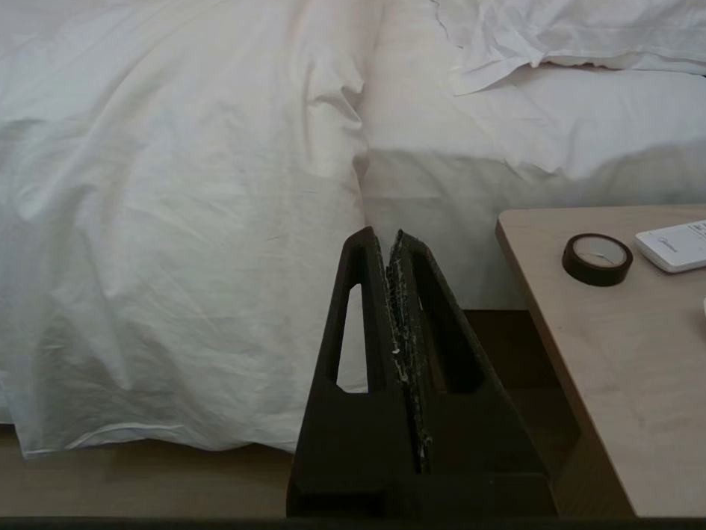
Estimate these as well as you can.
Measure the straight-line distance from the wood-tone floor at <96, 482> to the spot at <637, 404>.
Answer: It comes to 807 mm.
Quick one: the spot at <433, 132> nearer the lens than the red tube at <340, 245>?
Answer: I can't tell, because I don't see any red tube.
